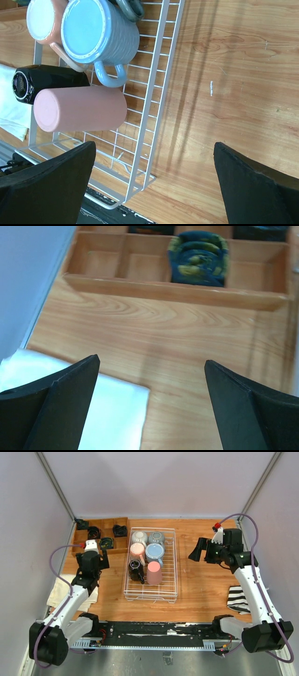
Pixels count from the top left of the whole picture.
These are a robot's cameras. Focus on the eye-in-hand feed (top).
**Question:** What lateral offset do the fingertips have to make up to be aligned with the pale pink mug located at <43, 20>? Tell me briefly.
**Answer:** About 18.4 centimeters to the left.

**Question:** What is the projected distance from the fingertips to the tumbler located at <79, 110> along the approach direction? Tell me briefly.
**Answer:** 11.8 centimeters in the pointing direction.

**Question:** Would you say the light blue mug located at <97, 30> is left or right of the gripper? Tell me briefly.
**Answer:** Left, judging by the image.

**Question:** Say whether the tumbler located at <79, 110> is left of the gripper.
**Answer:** yes

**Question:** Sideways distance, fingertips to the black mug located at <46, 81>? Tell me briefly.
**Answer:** 18.4 centimeters to the left.

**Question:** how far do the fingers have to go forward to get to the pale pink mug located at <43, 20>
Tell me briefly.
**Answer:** Around 24.7 centimeters forward.

